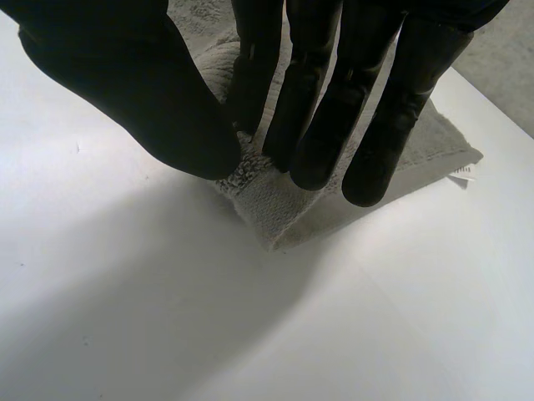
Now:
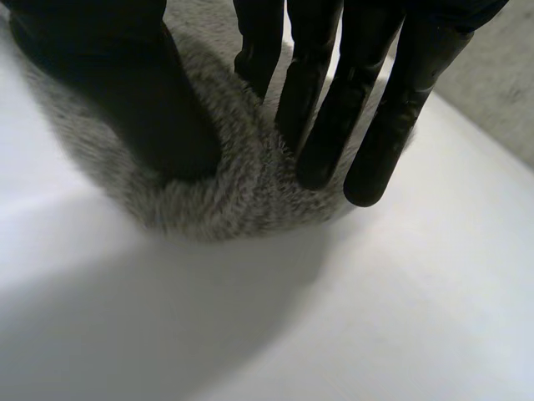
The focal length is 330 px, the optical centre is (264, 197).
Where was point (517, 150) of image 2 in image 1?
[483, 84]
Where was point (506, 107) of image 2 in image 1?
[475, 39]
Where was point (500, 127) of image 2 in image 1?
[467, 61]
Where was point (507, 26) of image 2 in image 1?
out of view
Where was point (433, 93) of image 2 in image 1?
hidden
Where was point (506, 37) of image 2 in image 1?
out of view
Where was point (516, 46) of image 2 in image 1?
out of view
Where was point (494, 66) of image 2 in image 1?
out of view
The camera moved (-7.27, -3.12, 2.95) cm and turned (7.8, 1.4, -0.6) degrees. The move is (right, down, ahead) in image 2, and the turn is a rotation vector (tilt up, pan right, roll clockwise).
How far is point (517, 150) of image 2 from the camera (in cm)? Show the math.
Match in image 1: (483, 84)
Lens distortion: small
Without the rotation = (483, 84) rotated by (-7.8, -1.4, 0.6) degrees = (465, 136)
Disparity in x = 465 - 517 = -52 px
Pixels from centre = 465 - 264 = 201 px
Depth = (focal length * move right - pixels from centre * move ahead) / disparity = (330 * (-7.27) - 201 * 2.95) / (-52) = (-2399.1 - 592.95) / (-52) = -2992.05 / (-52) = 57.5 cm
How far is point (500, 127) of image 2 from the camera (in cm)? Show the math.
Match in image 1: (467, 61)
Lens distortion: small
Without the rotation = (467, 61) rotated by (-7.8, -1.4, 0.6) degrees = (449, 114)
Disparity in x = 449 - 500 = -51 px
Pixels from centre = 449 - 264 = 185 px
Depth = (focal length * move right - pixels from centre * move ahead) / disparity = (330 * (-7.27) - 185 * 2.95) / (-51) = (-2399.1 - 545.75) / (-51) = -2944.85 / (-51) = 57.7 cm
